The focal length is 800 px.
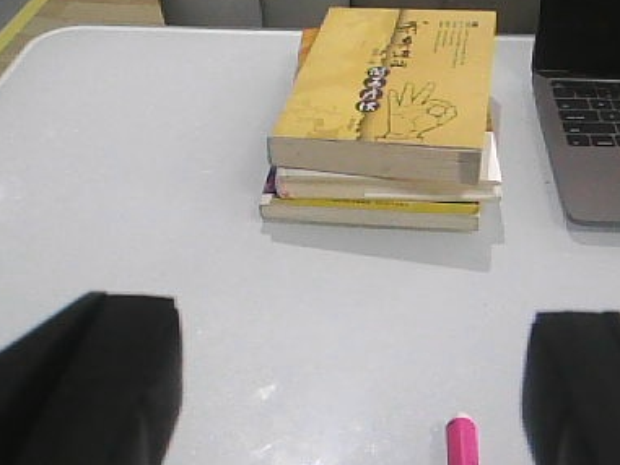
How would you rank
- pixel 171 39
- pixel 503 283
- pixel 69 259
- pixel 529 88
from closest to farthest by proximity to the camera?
pixel 503 283, pixel 69 259, pixel 529 88, pixel 171 39

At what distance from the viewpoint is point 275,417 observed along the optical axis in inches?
17.36

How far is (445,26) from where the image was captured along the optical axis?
0.640m

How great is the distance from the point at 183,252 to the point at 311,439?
0.566 feet

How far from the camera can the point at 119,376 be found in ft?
0.312

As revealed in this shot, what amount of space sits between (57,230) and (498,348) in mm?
308

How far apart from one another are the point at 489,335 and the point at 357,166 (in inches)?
5.62

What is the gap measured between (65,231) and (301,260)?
16.6 centimetres

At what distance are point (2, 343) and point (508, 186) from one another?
13.97 inches

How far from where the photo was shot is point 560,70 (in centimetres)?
68.9

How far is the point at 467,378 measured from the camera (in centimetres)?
45.4

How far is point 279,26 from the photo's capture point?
1025mm

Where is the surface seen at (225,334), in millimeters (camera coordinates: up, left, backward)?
(-60, 50, -488)

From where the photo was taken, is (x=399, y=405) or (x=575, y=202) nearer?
(x=399, y=405)

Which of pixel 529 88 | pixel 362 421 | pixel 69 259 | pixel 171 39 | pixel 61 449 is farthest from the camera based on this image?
pixel 171 39

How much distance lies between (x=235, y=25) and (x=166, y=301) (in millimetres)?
912

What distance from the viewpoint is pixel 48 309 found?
1.670 feet

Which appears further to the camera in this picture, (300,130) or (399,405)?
(300,130)

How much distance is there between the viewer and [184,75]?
0.727 m

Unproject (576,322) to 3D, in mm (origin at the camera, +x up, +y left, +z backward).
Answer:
(-12, -35, -104)

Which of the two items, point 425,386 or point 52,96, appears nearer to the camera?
point 425,386

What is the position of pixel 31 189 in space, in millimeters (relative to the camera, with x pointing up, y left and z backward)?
(32, 203, -603)

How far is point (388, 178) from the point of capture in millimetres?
538
